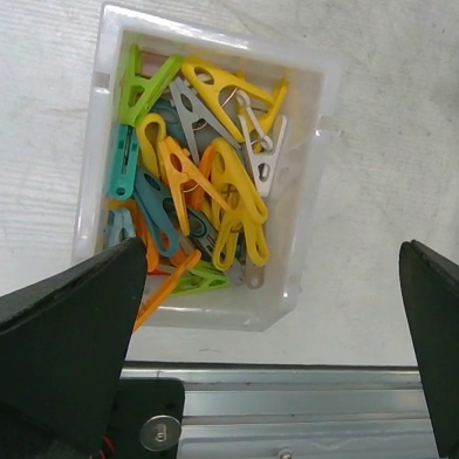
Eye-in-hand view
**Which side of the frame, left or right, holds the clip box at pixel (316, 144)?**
right

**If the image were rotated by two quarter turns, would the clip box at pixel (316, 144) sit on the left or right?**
left

